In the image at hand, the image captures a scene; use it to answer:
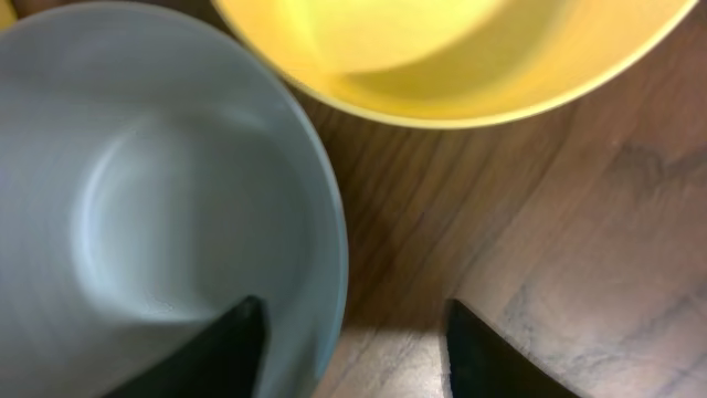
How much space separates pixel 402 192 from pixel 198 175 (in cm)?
7.4

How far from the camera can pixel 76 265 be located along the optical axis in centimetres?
13.4

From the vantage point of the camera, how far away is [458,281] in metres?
0.120

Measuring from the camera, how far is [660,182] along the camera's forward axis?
112 mm

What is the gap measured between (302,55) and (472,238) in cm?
8.2

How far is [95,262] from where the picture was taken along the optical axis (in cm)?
13.5

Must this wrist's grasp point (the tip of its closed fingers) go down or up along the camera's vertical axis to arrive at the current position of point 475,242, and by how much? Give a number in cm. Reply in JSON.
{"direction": "up", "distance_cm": 2.0}

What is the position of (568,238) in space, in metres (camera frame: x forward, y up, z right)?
(0.116, -0.013, 0.071)

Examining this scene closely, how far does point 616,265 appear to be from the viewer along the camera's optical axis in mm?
114

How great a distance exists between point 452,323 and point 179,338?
0.099 metres

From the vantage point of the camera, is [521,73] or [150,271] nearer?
[521,73]

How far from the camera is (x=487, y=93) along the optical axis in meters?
0.113

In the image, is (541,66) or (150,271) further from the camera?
(150,271)

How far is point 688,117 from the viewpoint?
0.365 ft

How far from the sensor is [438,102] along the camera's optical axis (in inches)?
4.62

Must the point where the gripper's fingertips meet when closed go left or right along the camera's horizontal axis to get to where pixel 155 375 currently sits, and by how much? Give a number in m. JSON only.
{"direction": "left", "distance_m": 0.031}

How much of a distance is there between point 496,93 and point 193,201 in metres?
0.110

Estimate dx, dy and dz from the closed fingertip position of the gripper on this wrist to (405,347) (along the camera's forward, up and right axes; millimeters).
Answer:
(27, -16, 19)

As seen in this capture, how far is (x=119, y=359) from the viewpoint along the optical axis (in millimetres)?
124

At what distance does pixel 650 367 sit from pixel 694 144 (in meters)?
0.072

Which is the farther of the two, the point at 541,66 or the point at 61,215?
the point at 61,215

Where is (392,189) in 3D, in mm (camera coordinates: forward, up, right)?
(122, 3, 14)

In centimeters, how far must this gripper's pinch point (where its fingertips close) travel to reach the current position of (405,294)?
3.3

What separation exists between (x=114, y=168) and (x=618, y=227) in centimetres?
17.7

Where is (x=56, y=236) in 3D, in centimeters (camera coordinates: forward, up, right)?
(12.8, -1.4, -10.6)
